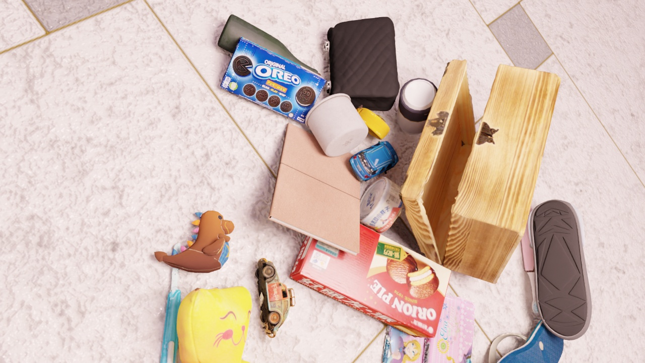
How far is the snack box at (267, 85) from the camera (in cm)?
73.7
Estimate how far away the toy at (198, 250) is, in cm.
64.0
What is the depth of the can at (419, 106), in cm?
81.8
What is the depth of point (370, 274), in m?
0.692
